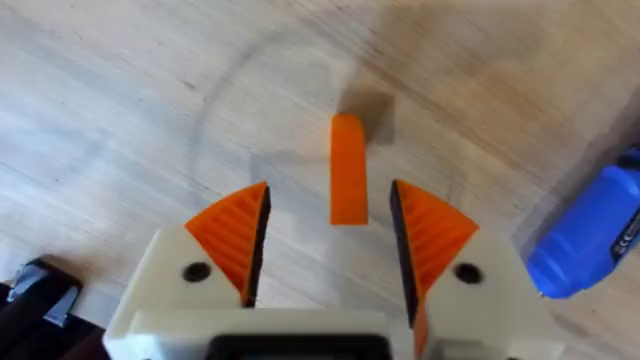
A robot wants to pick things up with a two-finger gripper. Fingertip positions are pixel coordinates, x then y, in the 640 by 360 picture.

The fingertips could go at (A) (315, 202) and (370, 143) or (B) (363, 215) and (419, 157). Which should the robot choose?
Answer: A

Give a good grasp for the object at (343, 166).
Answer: [[310, 169], [382, 169]]

